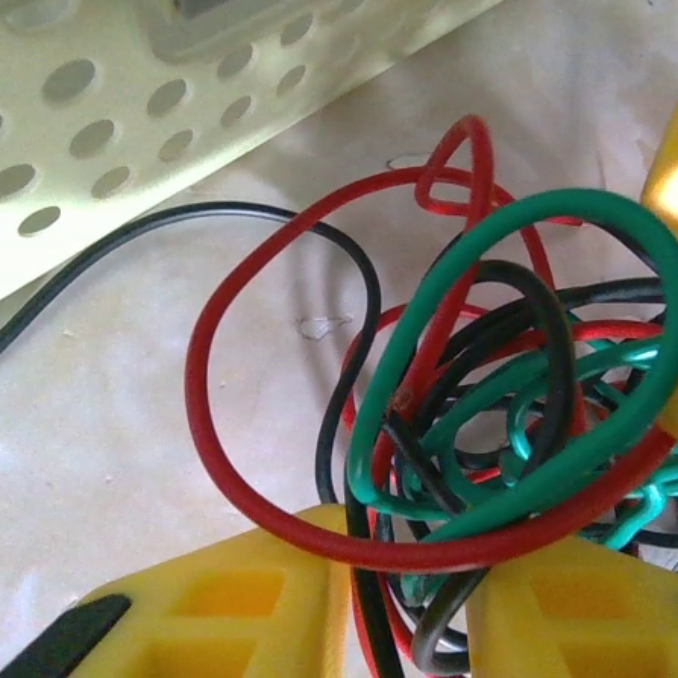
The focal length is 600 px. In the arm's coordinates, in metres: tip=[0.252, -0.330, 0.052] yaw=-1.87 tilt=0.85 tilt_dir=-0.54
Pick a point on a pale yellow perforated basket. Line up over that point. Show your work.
Pale yellow perforated basket: pixel (84, 102)
Spot straight below the gripper: (407, 536)
Error right in the image ≈ -0.056 m
Error up in the image ≈ 0.061 m
Image right, in the arm's axes = (cos(yaw), sin(yaw)) = (cos(-1.87), sin(-1.87)) = (-0.295, -0.956)
Image up, in the arm's axes = (-sin(yaw), cos(yaw)) = (0.956, -0.295)
Move = error right × image right + error up × image up = -0.056 × (-0.295, -0.956) + 0.061 × (0.956, -0.295) = (0.075, 0.036) m
Goal = tip + move = (0.252, -0.330) + (0.075, 0.036) = (0.327, -0.294) m
Distance to move = √(0.075² + 0.036²) = 0.083 m
Lined up before moving (within 0.02 m)? 0.083 ≥ 0.02, so no
